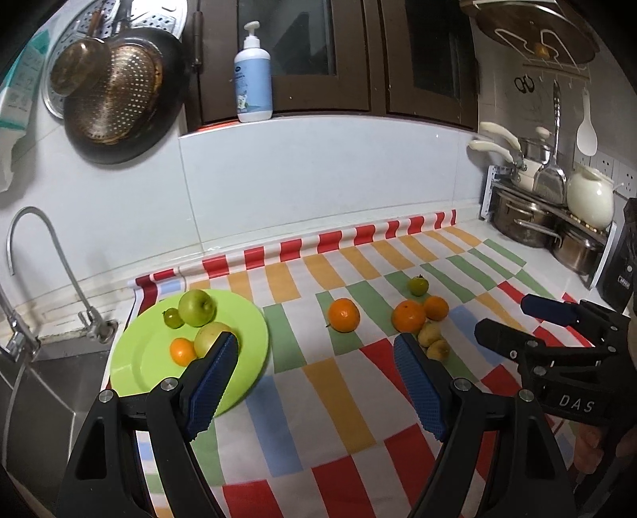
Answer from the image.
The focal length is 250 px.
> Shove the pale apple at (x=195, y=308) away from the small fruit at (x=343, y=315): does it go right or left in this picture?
Left.
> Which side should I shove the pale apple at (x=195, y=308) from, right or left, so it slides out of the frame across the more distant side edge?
Left.
